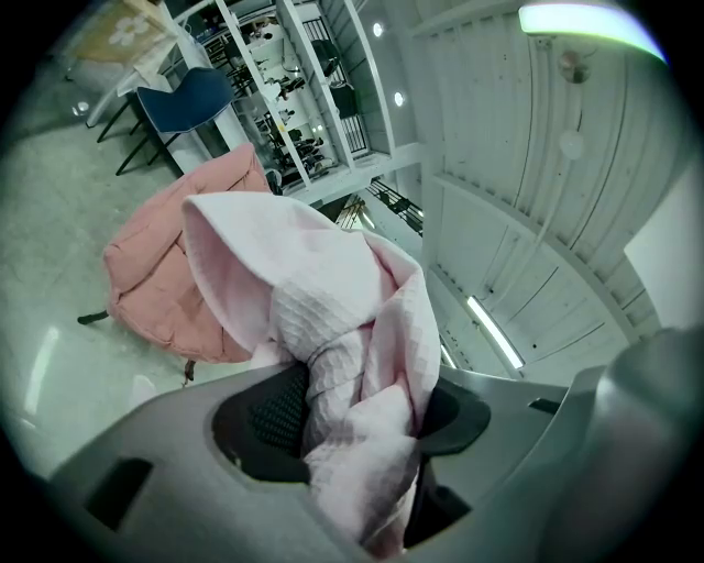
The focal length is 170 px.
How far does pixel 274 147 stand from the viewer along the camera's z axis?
168.65 inches

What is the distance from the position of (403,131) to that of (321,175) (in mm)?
1429

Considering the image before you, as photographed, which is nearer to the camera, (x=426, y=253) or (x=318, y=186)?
(x=318, y=186)

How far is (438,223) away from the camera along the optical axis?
2.718 metres

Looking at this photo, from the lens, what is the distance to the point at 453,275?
3021 millimetres

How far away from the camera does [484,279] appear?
7.125ft

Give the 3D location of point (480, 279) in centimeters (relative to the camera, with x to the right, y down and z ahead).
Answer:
(205.6, 0.1, 227.7)

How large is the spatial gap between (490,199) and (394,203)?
4772mm

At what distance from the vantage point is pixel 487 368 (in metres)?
2.723

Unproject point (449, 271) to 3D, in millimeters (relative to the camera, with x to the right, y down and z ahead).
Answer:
(2000, -180, 3119)

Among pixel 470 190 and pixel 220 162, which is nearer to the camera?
pixel 220 162

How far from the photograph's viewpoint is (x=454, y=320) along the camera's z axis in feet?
11.573

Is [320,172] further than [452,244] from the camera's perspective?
No

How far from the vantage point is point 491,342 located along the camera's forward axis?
233.3 cm

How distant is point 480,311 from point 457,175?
1872 millimetres

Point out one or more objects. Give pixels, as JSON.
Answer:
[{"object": "fabric", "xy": [329, 329]}]

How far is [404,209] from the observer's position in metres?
5.543

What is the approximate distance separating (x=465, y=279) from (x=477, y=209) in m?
1.368
